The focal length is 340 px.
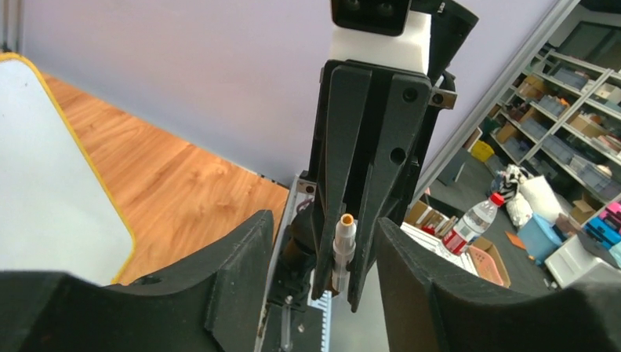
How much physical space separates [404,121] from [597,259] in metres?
3.432

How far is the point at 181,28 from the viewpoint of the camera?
751 mm

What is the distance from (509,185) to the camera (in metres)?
3.821

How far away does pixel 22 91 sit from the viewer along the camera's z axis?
348 mm

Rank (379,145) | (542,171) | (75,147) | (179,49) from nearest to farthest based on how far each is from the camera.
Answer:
(379,145) < (75,147) < (179,49) < (542,171)

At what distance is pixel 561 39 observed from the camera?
4.759 meters

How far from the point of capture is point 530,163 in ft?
14.568

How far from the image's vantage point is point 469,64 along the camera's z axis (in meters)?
0.702

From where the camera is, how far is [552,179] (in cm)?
409.7

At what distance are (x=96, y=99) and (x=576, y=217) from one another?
4.457 meters

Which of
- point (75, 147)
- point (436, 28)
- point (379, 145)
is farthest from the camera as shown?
point (75, 147)

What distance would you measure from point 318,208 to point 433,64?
0.467 ft

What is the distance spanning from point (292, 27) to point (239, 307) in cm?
72.8

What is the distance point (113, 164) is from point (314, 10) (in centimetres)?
50.0

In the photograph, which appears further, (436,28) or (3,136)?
(3,136)

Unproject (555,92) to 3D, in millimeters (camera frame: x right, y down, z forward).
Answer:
(3483, -1187, 4625)

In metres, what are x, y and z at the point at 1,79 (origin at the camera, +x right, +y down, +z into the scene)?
(-0.292, -0.091, 0.329)

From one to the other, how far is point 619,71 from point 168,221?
537.4 centimetres

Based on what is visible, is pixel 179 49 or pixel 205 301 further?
pixel 179 49

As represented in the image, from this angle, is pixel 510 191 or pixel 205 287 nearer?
pixel 205 287

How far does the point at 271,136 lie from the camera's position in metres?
0.854

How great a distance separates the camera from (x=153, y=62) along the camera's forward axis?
2.607 feet

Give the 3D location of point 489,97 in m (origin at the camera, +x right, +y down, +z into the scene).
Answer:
(0.393, -0.171, 0.722)
